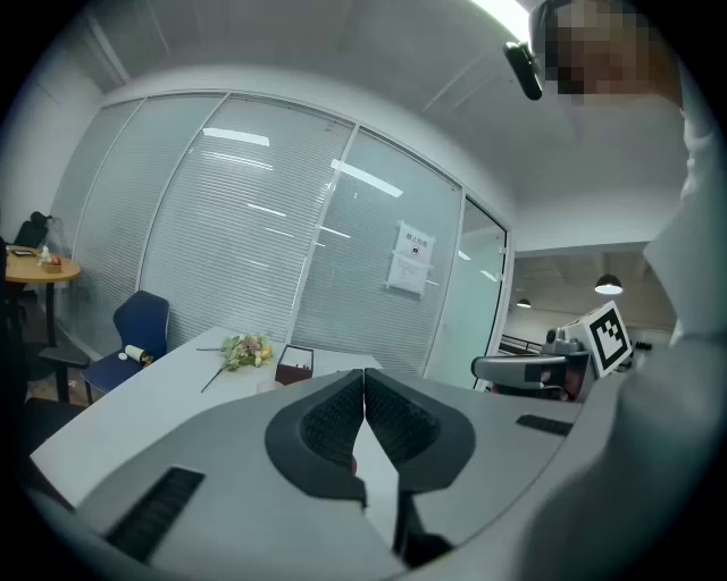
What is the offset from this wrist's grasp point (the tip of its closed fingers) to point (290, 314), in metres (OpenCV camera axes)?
(-0.433, 0.110, 0.846)

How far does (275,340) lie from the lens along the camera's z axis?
920mm

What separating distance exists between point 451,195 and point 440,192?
14.9 centimetres

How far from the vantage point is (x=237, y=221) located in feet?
2.713

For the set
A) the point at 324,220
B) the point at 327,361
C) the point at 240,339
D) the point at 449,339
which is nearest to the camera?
the point at 240,339

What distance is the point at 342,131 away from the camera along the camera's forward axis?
1.008 m

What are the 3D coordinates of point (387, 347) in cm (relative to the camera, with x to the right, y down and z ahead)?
(18.3, 43.8, 118.5)

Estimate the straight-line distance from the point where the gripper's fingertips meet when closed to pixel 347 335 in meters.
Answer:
1.011

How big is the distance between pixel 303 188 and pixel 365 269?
2.114 ft

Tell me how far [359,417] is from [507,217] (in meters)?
2.703

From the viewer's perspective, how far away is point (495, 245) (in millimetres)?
1754

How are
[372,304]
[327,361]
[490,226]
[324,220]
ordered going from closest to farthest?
[327,361]
[324,220]
[372,304]
[490,226]

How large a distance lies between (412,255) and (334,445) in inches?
48.97

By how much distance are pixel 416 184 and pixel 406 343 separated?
1258 millimetres

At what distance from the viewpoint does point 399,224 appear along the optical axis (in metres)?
1.175

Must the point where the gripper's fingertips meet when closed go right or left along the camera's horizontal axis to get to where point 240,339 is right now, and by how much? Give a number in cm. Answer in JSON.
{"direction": "left", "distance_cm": 49.1}

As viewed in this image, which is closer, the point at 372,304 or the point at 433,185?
the point at 372,304

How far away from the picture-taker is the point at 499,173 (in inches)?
67.49

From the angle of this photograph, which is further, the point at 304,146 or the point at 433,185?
the point at 433,185

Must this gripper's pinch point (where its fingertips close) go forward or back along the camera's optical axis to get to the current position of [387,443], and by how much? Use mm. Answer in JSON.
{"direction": "back", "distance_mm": 36}

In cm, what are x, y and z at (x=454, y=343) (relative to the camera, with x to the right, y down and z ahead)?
(88.7, 54.1, 148.5)

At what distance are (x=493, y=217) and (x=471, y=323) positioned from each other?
1285 millimetres

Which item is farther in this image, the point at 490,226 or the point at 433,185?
the point at 490,226

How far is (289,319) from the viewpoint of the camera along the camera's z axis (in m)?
0.954

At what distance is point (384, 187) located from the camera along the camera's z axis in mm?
1126

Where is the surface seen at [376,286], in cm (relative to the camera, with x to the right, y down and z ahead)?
(9.4, -0.5, 113.7)

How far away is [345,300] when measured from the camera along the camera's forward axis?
3.512 ft
